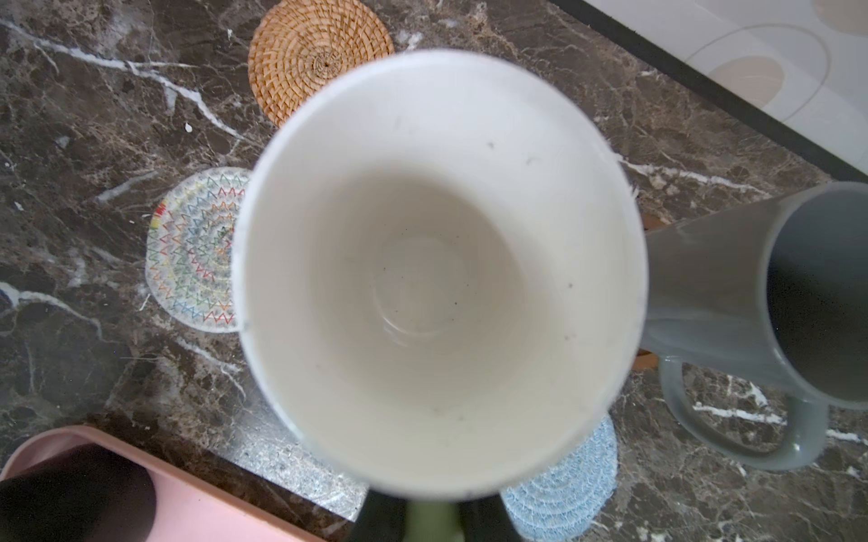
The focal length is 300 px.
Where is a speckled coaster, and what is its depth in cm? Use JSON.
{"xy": [188, 275], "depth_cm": 20.6}
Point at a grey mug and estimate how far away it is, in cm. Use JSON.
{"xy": [757, 296], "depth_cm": 11.2}
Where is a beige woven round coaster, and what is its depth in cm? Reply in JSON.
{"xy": [314, 38], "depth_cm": 22.1}
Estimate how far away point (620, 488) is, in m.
0.228
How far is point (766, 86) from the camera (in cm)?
25.8
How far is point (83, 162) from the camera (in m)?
0.211
